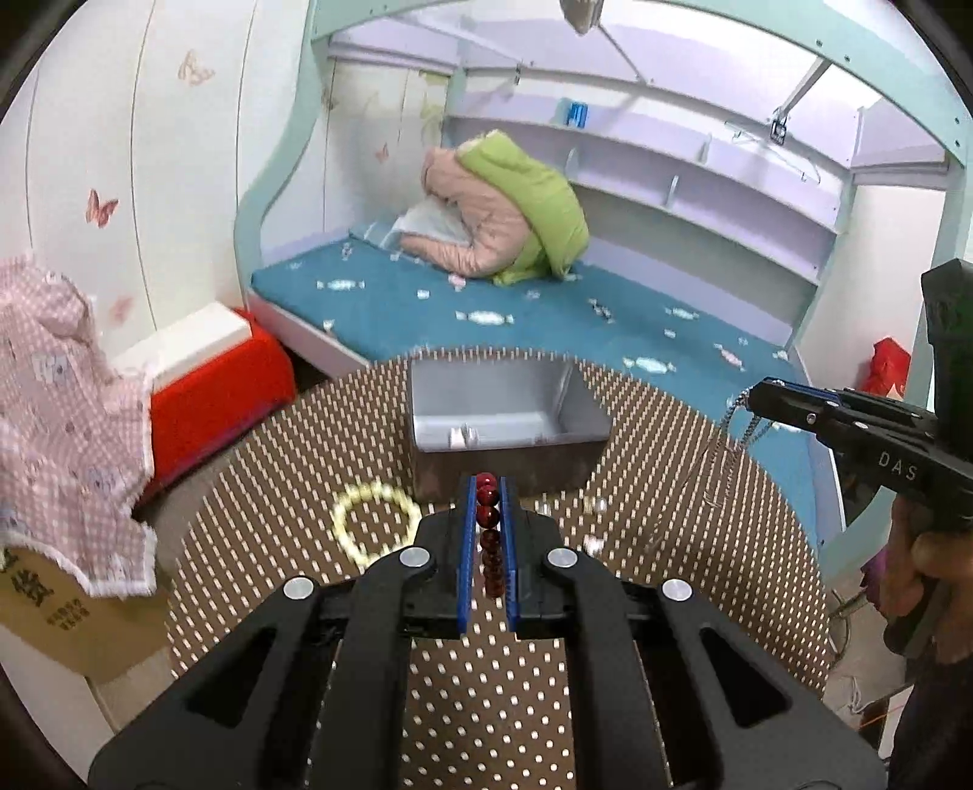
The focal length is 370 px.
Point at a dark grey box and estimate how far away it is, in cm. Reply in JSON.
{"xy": [528, 420], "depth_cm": 35.5}
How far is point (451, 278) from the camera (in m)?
1.29
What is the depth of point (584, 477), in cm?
28.5
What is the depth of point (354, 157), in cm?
129.1
